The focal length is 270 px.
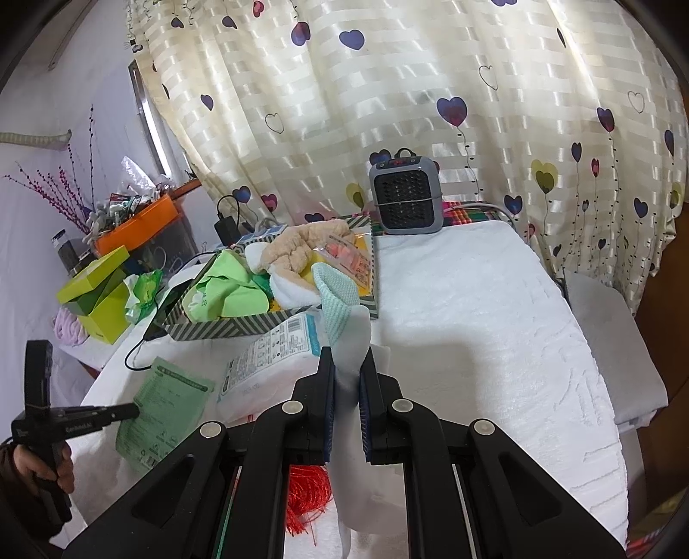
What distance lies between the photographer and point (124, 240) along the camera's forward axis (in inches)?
19.65

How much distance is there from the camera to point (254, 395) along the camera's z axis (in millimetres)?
212

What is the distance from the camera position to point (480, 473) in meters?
0.049

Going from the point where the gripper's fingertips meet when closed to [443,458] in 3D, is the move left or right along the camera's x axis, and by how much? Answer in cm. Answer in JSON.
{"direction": "right", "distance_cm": 2.5}

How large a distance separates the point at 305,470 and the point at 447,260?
296 mm

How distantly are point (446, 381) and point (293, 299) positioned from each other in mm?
177

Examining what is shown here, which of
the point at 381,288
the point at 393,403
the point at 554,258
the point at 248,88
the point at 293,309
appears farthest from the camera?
the point at 554,258

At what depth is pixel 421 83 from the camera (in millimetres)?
386

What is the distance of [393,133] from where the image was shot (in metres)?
0.455

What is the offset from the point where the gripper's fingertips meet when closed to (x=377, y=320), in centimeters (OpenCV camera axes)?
(3.7, -0.1, 16.1)

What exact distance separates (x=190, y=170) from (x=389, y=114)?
611 millimetres

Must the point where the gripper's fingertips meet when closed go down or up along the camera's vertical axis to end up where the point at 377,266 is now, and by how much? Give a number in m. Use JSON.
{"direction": "up", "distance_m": 0.068}

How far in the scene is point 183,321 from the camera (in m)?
0.364

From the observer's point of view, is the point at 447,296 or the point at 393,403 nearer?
the point at 393,403

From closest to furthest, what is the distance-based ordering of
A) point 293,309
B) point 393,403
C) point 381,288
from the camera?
1. point 393,403
2. point 293,309
3. point 381,288

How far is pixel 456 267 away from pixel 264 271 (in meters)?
0.264

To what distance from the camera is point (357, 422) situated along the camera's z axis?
3.79 inches

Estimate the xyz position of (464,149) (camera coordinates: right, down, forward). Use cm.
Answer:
(25.4, -29.0, 45.4)

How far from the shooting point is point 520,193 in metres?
0.425

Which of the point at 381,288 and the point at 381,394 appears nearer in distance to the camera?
the point at 381,394

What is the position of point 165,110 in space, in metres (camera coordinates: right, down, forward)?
(-0.449, -0.452, 0.441)

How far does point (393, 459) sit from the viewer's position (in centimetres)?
6.5

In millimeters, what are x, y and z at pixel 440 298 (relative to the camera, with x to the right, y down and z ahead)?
(112, 12, 288)

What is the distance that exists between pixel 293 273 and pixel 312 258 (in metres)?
0.044

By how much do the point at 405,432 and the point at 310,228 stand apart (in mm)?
350

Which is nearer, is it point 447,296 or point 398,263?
point 447,296

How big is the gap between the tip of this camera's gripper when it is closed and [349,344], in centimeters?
3.0
